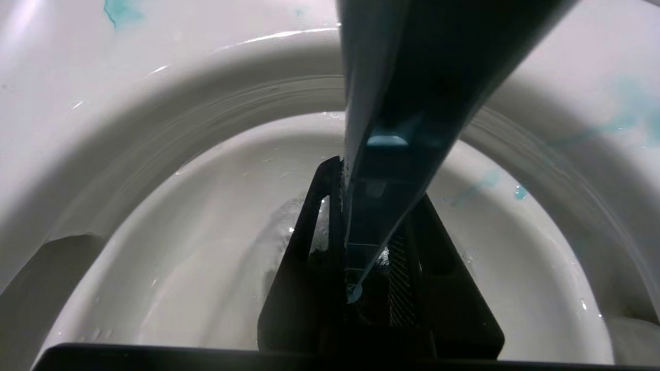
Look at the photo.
Give me the depth of the surface at (607, 154). Answer in mm. No need to be exact.
Answer: 128
How far away does the surface at (19, 299) sit from the point where this was shot in mm? No need to be exact.
Answer: 141
If I'm looking through this camera, how far away is the surface at (29, 297) in mm? No need to be exact.
Answer: 147
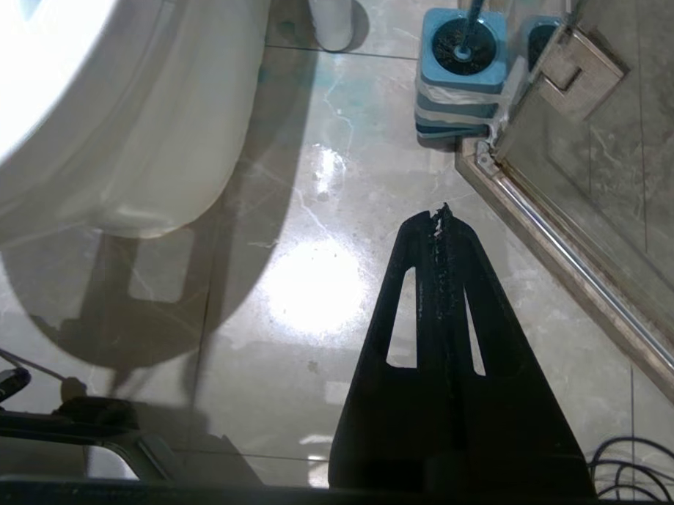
Give me the depth of the glossy marble floor @ (313, 289). Answer in mm. No need to be exact.
Answer: 641
How far away does the white cylinder @ (328, 17) sit from the point where this was shot in mm? No need to be exact.
Answer: 654
If I'm looking through this camera, how far away is the holder @ (458, 80) in mm? No need to be exact.
Answer: 519
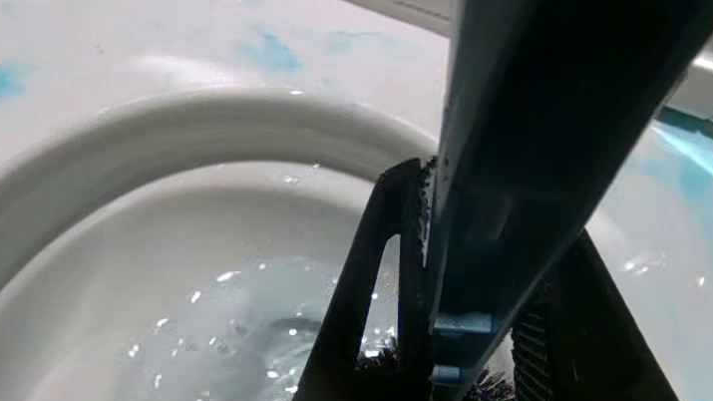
Give me the depth of the surface at (160, 39). Answer in mm. No need to be exact.
Answer: 288
How far away does the surface at (337, 0) sit from the point where this was shot in mm? No need to be exact.
Answer: 299
If I'm looking through this camera, how far away is the surface at (81, 71) in mm? No need to be exact.
Answer: 282
